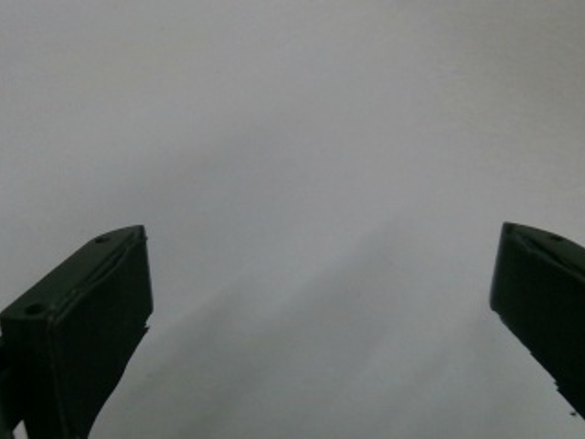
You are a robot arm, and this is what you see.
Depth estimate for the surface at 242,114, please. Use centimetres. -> about 17.5 cm
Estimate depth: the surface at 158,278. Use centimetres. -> about 13.2 cm
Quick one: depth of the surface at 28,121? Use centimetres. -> about 16.6 cm
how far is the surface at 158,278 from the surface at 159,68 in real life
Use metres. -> about 0.109 m
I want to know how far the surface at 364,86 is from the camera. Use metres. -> about 0.188 m
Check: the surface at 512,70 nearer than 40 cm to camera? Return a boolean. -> true
